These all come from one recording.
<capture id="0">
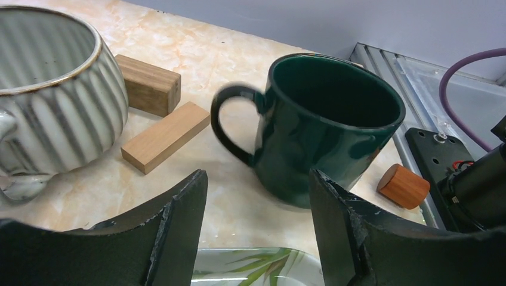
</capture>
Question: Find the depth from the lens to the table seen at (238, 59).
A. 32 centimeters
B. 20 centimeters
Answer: A

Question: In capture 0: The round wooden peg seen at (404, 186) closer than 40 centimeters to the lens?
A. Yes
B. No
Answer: A

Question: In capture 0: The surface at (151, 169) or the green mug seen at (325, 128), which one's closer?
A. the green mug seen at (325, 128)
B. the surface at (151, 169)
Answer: A

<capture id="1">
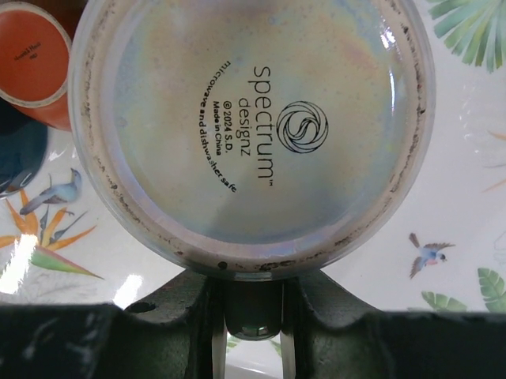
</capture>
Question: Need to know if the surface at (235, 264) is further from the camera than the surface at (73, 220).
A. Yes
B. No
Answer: B

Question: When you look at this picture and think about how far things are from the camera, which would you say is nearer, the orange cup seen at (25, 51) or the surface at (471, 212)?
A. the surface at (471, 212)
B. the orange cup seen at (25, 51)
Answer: B

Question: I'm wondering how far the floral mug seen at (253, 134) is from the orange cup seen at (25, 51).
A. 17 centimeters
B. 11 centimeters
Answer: B

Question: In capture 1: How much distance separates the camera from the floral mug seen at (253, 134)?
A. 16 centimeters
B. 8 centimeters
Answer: B

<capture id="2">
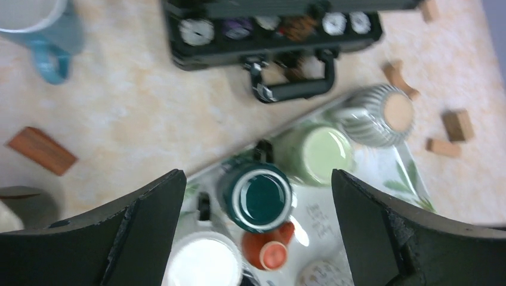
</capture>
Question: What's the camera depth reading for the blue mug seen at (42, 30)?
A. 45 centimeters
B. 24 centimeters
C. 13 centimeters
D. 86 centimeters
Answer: B

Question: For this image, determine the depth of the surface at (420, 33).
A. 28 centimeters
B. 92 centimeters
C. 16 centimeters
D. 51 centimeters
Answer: D

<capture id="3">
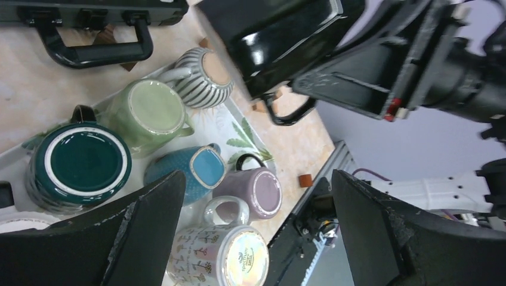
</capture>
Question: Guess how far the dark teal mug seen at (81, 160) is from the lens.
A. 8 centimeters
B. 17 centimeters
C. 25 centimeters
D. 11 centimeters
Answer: C

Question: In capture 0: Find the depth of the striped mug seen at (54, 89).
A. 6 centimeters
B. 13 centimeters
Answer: B

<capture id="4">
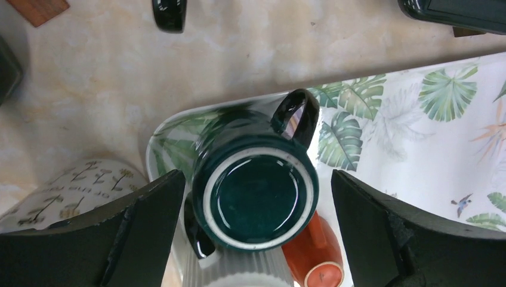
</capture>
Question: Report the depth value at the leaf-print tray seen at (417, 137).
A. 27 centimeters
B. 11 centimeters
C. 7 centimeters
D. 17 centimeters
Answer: A

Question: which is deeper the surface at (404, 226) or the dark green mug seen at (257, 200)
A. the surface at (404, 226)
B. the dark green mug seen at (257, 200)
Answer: B

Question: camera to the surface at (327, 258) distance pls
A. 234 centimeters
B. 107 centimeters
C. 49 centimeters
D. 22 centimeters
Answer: D

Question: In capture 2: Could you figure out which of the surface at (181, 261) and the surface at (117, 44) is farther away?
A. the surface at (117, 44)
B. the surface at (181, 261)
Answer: A

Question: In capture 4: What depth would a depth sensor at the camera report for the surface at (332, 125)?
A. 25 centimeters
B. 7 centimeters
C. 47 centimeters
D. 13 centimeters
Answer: A

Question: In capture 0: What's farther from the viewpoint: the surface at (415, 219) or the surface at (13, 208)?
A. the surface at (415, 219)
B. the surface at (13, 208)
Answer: A

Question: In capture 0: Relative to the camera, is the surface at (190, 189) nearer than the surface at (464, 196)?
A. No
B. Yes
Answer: B

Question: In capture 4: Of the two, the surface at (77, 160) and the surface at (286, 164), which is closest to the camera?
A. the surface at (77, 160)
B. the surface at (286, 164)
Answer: B

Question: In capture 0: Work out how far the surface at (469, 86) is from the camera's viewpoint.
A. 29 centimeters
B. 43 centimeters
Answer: B

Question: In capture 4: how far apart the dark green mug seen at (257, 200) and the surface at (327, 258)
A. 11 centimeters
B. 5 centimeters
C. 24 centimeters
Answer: A

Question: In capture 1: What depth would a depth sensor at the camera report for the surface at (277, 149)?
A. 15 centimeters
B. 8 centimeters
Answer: B

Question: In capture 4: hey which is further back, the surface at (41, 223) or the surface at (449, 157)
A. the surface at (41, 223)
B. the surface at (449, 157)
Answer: B

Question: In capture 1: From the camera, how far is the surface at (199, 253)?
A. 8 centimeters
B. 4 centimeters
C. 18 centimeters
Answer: A

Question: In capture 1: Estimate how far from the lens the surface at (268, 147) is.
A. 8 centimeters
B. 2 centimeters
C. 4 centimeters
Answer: A

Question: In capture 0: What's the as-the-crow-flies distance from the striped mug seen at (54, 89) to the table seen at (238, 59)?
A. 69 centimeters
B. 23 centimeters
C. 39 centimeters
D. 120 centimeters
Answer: B

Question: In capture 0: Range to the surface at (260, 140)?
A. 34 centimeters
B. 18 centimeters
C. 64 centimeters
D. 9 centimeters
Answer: B

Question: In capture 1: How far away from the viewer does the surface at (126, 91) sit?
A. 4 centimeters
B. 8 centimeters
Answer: B

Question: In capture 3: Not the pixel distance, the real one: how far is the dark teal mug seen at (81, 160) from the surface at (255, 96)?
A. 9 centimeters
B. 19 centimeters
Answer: B

